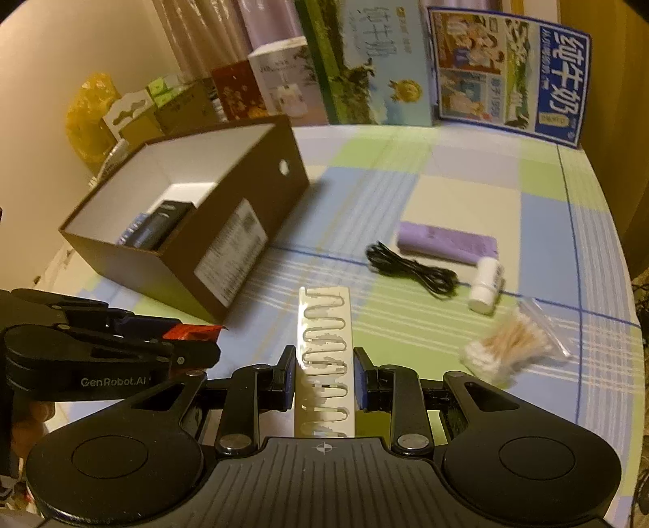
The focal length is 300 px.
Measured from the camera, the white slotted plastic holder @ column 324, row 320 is 13.4 cm away.
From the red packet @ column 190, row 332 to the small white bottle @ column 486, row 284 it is 24.4 cm.
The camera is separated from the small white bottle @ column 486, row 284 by 24.4 cm.
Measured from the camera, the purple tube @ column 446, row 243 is 28.5 cm away.
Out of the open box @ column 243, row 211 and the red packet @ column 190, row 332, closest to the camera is the red packet.
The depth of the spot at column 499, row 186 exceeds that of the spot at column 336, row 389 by 22.8 cm.
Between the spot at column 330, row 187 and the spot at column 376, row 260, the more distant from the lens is the spot at column 330, row 187.
